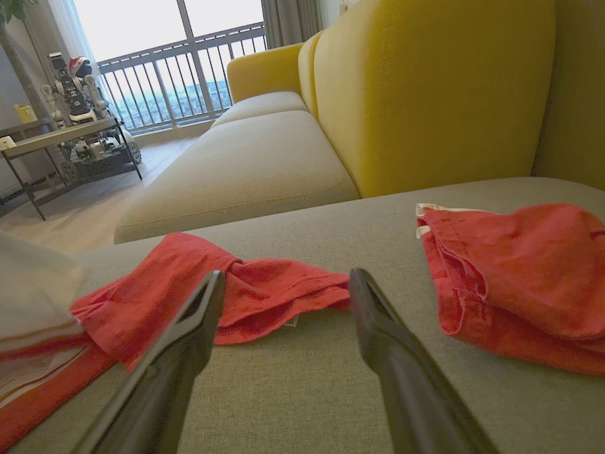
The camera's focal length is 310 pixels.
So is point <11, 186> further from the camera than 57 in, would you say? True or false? True
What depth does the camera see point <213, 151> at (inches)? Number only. 39.8
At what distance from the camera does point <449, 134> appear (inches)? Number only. 22.3
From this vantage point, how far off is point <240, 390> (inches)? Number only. 8.1
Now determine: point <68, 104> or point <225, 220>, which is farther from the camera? point <68, 104>
